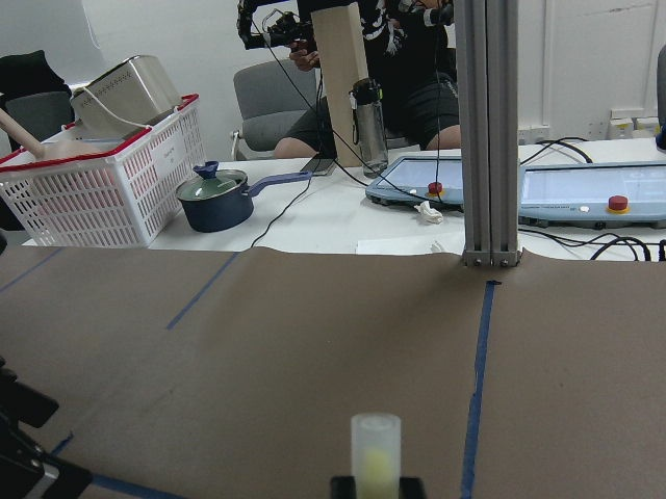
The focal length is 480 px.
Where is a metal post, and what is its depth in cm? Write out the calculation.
Position in the image: (489, 135)
Endpoints: (462, 133), (517, 133)
Size in the image = 517 − 462 = 55 px
Physical size ≈ 5.8 cm
Depth = focal length × physical size ÷ size in the image = 480 × 5.8 ÷ 55 = 50.6 cm
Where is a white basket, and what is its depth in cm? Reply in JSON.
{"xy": [99, 178], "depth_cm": 99.1}
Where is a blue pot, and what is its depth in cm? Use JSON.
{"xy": [214, 197], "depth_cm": 107.0}
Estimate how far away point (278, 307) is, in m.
0.637
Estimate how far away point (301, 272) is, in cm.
70.1
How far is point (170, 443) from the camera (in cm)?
47.4
